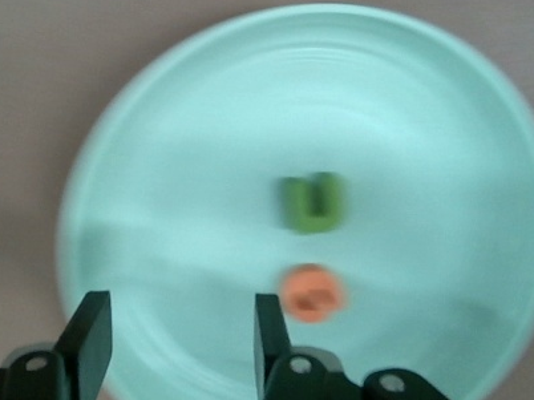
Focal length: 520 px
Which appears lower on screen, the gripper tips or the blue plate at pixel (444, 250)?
the gripper tips

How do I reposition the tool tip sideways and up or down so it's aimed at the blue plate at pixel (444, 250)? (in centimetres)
11.1 to the right, 0.2 up

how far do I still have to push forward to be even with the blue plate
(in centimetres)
6.2

